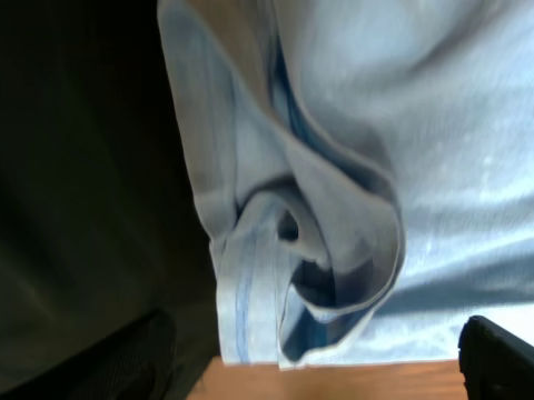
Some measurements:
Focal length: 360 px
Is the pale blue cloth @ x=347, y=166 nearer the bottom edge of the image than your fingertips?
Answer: No.
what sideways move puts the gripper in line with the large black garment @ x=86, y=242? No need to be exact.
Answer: 10 centimeters to the left, more or less.
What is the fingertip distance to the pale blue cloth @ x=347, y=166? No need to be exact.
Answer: approx 6 centimeters
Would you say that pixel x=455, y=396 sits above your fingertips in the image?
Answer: No.
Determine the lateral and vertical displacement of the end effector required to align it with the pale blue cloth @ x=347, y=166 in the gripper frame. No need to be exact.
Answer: It's 1 centimeter to the right and 3 centimeters up.
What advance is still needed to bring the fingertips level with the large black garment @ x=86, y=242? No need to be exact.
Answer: I'd say 6 centimeters.
